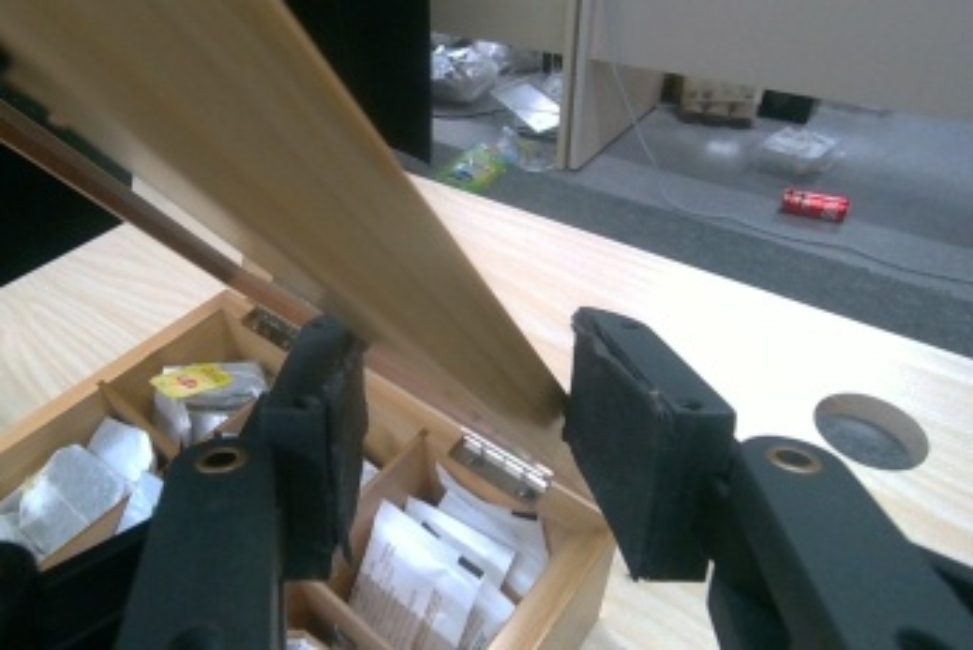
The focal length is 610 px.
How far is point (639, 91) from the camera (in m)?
1.866
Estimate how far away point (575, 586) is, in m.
0.194
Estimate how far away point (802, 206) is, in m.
1.505
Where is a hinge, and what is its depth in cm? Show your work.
Location: (524, 476)
Edge pixels: (457, 446), (545, 490)
Size in the image = √((545 − 457)² + (490 − 446)²) = 98 px
Physical size ≈ 3.7 cm
Depth = focal length × physical size / size in the image = 610 × 3.7 / 98 = 23.0 cm
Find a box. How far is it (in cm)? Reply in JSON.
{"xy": [414, 437], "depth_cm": 24.2}
